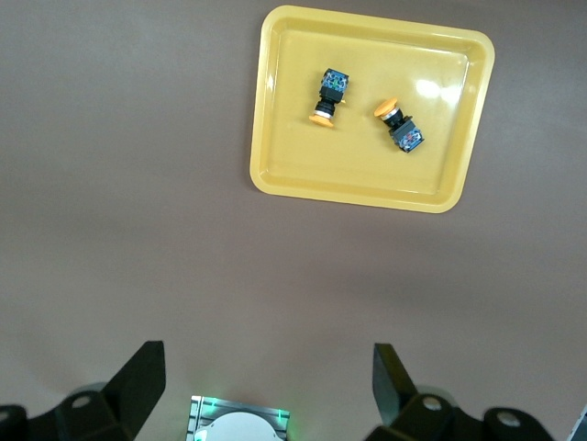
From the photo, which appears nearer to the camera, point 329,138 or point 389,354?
point 389,354

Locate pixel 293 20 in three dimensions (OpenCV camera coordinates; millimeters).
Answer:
(-4, -281, 492)

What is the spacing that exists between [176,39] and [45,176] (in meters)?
0.308

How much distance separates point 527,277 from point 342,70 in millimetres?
479

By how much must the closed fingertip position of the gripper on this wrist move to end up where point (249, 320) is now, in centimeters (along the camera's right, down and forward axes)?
(-7.3, 11.9, 48.2)

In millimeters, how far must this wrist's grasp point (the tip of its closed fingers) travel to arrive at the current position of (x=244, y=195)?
439

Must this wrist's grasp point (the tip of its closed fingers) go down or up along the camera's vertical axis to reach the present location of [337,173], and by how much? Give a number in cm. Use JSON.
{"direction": "up", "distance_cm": 13.8}

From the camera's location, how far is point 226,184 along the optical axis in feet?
1.897

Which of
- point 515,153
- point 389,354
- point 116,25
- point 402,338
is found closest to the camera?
point 389,354

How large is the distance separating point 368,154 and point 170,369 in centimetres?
53.9

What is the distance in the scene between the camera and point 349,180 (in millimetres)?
578

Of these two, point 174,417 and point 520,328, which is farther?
point 174,417

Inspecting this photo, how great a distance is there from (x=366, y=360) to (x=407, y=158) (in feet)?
1.246

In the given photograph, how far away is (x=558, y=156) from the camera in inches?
22.29

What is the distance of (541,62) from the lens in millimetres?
529

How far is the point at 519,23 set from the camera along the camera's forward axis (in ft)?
1.687

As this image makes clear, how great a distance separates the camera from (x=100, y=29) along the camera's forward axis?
1.692 ft

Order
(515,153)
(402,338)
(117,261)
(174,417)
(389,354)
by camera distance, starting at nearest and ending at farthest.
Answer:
(389,354) → (515,153) → (117,261) → (402,338) → (174,417)

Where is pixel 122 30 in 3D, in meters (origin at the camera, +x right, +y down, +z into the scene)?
(-0.255, -0.280, 0.516)

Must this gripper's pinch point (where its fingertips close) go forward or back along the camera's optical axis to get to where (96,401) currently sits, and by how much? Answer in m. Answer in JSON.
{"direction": "back", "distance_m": 0.056}

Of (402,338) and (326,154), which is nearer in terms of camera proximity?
(326,154)

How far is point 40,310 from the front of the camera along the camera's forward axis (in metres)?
0.641

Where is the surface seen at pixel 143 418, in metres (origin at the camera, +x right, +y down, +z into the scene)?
(-0.056, 0.073, 0.130)

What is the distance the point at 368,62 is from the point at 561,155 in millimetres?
348

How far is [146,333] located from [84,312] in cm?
11.6

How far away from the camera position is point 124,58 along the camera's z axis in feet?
1.727

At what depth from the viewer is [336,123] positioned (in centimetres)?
55.4
